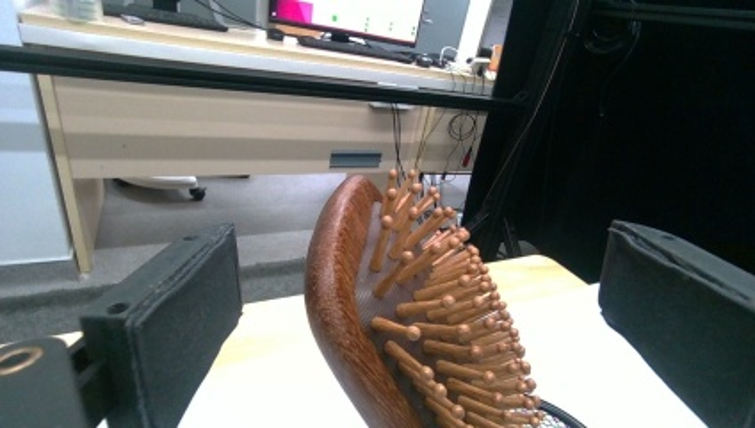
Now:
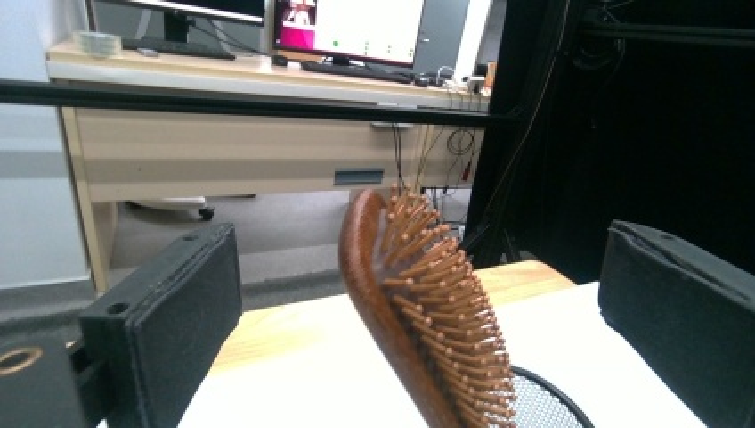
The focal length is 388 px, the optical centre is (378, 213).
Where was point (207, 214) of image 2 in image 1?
[198, 194]
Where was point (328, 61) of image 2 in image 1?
[326, 37]
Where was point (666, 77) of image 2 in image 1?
[683, 63]
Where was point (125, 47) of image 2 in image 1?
[107, 12]
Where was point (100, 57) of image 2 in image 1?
[78, 22]
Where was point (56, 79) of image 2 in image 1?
[30, 44]
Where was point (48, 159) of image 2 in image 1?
[24, 132]
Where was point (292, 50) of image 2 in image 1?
[289, 24]
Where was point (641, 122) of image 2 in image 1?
[653, 110]
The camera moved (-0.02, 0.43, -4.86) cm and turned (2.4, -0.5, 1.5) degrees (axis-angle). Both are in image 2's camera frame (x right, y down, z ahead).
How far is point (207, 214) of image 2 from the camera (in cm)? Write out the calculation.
Match in image 1: (198, 194)
Lens distortion: small
Corrected for the turn = (198, 194) rotated by (-2.4, 0.5, -1.5) degrees = (202, 215)
Disparity in x = 202 - 207 = -5 px, too small to triangulate
Estimated depth ≈ 179.5 cm
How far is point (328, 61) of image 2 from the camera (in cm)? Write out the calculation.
Match in image 1: (326, 37)
Lens distortion: small
Corrected for the turn = (326, 37) rotated by (-2.4, 0.5, -1.5) degrees = (326, 58)
Disparity in y = 58 - 61 = -3 px, too small to triangulate
Estimated depth ≈ 160.7 cm
